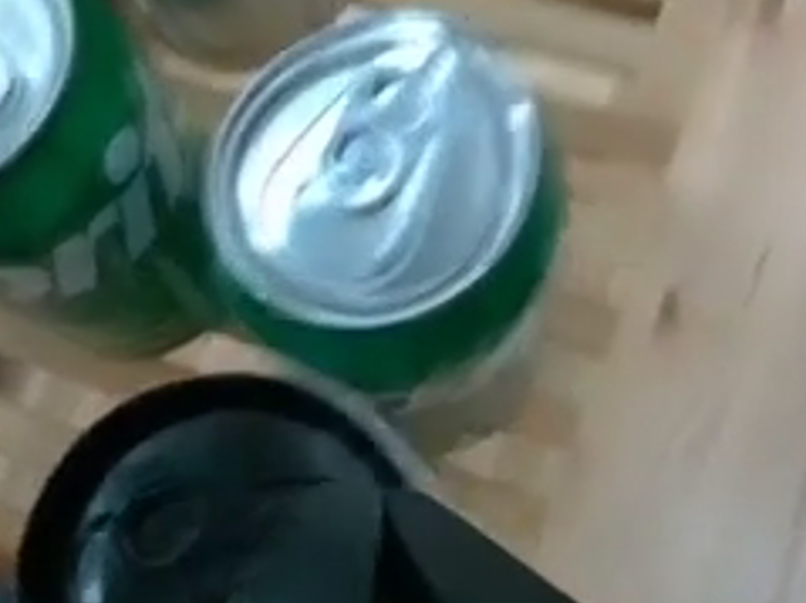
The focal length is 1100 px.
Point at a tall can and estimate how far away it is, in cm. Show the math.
Position in the image: (382, 166)
Opposite edges: (237, 105), (537, 299)
Size in the image = √((537 − 237)² + (299 − 105)²) = 357 px
Actual size ≈ 6.0 cm
Depth = focal length × actual size / size in the image = 1100 × 6.0 / 357 = 18.5 cm
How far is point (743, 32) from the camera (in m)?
0.469
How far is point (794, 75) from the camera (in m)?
0.460
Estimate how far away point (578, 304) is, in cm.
28.9
